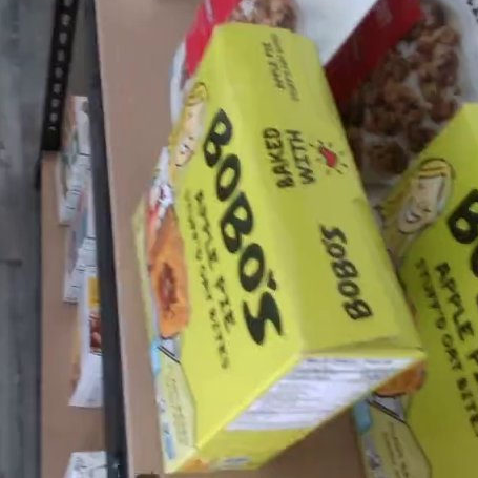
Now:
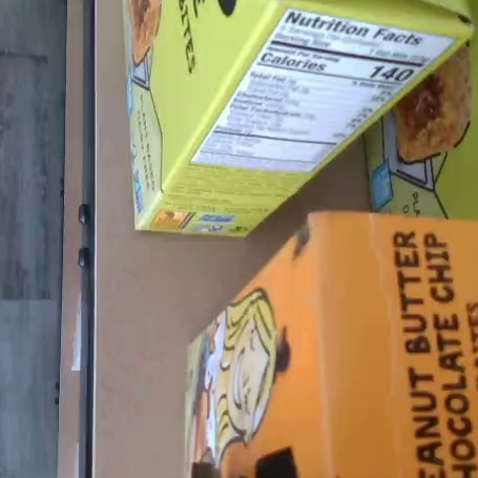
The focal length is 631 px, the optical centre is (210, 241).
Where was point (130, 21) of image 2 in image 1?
[154, 301]
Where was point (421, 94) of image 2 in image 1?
hidden
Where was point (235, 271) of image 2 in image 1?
out of view
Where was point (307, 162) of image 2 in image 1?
[312, 421]
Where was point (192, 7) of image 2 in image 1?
[223, 324]
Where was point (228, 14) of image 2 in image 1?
[258, 343]
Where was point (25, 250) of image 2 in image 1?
[2, 455]
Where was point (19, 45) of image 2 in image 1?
out of view
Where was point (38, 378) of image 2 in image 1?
out of view
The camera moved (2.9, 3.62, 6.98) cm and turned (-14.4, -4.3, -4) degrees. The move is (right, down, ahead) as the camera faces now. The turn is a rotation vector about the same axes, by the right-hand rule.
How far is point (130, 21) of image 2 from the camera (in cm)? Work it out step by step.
Match in image 1: (154, 301)
Lens distortion: small
Without the rotation = (154, 301) rotated by (14.4, 4.3, 4) degrees = (203, 139)
Parallax in y = 139 - 21 = 118 px
Pixels from centre = 139 - 241 = -102 px
Depth = (focal length * move down - pixels from centre * move ahead) / parallax = (631 * 3.62 - (-102) * 6.98) / 118 = (2284.22 - (-711.96)) / 118 = 2996.18 / 118 = 25.4 cm
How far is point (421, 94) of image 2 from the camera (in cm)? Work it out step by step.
Match in image 1: hidden, so can't triangulate
Depth ≈ 25.8 cm
